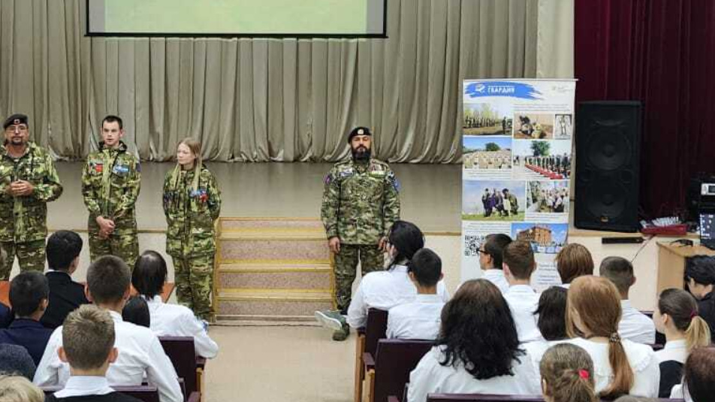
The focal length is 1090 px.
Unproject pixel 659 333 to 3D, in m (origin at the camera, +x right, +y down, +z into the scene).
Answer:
(1.60, 0.70, 5.91)

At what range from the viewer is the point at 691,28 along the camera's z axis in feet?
28.0

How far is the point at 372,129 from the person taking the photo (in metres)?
12.8

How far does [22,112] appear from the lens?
1238cm

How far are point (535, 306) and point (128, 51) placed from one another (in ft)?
28.9

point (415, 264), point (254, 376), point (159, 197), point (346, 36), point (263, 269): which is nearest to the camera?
point (415, 264)

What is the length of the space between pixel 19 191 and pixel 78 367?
3889 mm

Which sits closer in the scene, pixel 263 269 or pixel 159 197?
pixel 263 269

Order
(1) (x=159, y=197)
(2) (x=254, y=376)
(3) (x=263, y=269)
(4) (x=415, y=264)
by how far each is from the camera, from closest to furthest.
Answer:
(4) (x=415, y=264) < (2) (x=254, y=376) < (3) (x=263, y=269) < (1) (x=159, y=197)

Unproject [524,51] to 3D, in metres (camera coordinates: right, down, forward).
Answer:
(1.90, -1.70, 12.48)

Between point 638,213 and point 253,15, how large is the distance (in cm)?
566

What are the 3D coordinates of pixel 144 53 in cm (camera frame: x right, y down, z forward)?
(-246, -170, 1246)

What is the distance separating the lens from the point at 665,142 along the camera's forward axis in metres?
8.67

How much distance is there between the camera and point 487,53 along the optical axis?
41.2ft

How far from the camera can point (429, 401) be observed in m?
3.67

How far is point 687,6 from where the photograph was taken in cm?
851

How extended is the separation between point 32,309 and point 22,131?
303 centimetres

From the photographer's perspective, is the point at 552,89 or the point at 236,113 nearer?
the point at 552,89

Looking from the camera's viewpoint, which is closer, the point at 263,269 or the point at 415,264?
the point at 415,264

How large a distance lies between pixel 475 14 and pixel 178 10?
3.39 m

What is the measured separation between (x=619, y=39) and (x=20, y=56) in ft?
23.0

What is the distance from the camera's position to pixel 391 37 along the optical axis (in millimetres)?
12570

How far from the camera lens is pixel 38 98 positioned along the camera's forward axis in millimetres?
12467
